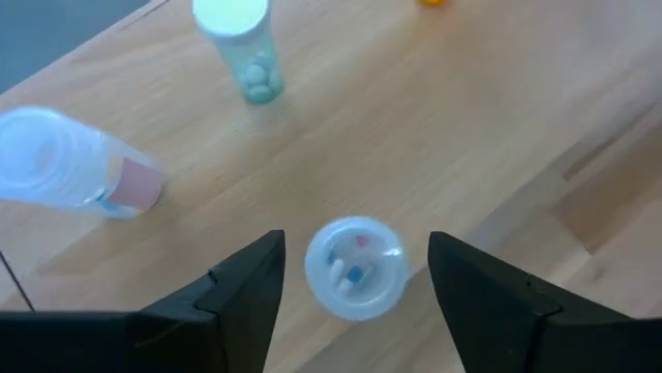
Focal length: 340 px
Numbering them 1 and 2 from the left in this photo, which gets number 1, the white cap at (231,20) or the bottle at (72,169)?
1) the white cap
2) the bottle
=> 2
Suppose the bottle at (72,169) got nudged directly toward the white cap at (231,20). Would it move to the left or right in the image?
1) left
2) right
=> 2
